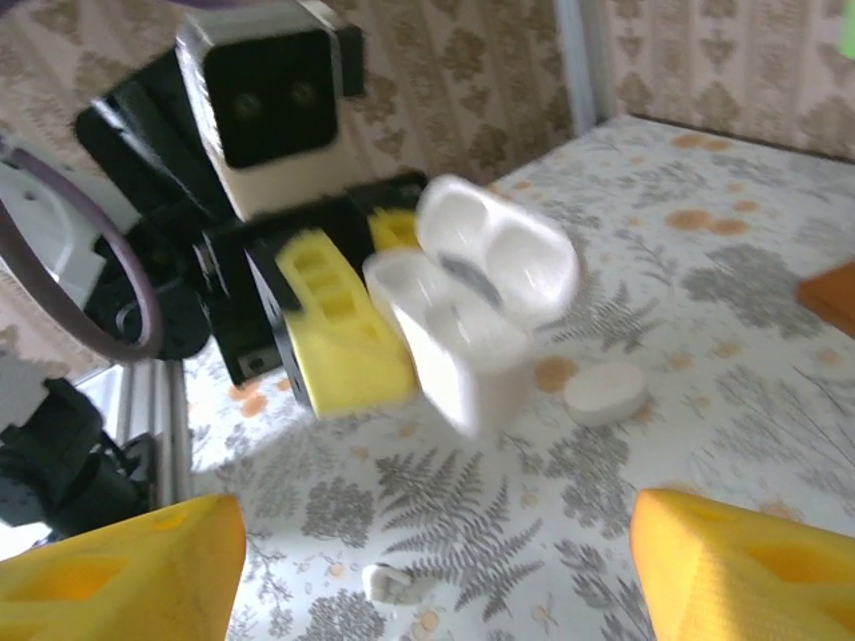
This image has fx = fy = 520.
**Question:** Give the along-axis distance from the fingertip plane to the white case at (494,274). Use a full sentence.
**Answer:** The axial distance from the jaws to the white case at (494,274) is 5.2 centimeters.

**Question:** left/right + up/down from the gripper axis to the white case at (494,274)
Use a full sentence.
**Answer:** To center the white case at (494,274) on the tool axis, the gripper moves 1.5 centimeters right and 2.7 centimeters up.

